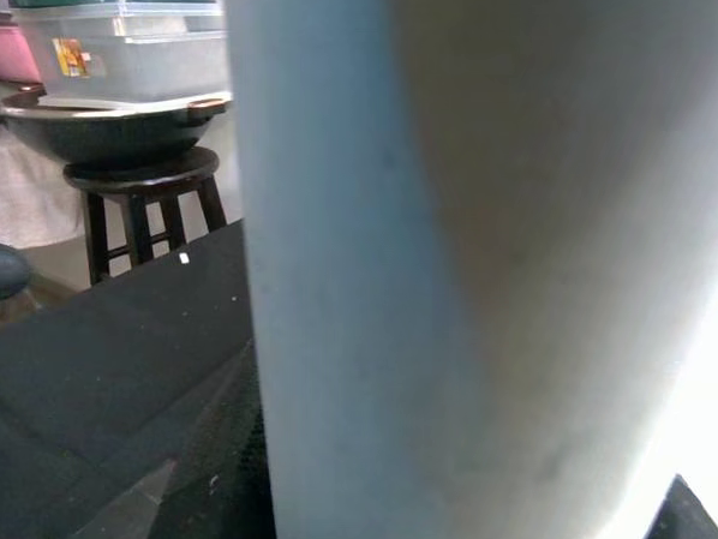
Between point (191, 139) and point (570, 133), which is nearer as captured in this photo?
point (570, 133)

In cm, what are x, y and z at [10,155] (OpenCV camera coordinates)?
(-64.9, -21.2, 89.4)

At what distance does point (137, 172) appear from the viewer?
0.799 meters

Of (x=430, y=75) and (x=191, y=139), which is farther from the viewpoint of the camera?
(x=191, y=139)

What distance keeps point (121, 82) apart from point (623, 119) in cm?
83.3

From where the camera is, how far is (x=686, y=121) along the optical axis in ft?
0.151

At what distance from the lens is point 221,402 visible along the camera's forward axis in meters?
0.073

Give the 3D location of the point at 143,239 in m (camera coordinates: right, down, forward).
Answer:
(-0.373, -0.052, 0.837)

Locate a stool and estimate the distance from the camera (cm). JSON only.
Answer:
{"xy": [139, 205], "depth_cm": 81.3}

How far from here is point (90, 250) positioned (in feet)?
2.861

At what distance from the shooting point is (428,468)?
6.2cm

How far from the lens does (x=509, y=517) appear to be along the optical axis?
64 mm

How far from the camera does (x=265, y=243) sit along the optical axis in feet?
0.187

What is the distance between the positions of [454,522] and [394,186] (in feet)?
0.148

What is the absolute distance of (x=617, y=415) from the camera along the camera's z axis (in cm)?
5.9

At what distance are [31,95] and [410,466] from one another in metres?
1.012

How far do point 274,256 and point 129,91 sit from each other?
2.650ft
